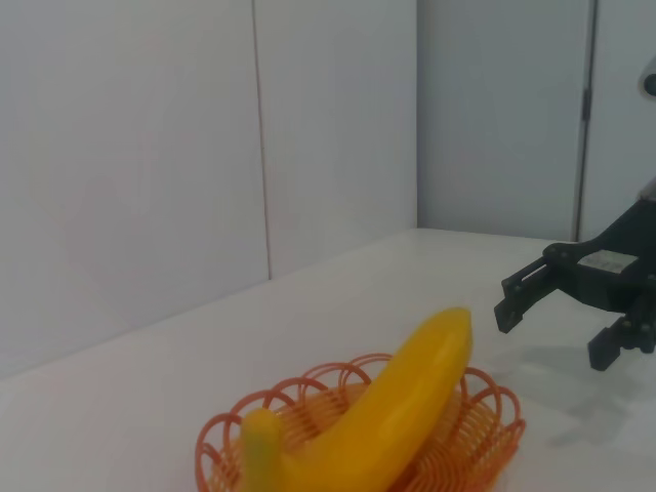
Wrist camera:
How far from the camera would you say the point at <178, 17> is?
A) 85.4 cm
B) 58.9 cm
B
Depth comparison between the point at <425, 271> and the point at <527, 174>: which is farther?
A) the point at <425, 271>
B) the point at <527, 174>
B
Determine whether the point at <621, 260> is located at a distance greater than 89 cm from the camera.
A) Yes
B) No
B
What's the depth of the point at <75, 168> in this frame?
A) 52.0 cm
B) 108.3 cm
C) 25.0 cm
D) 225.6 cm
A
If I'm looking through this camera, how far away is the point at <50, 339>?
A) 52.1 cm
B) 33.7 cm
A
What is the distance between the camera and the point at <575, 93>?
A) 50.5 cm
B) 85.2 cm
B
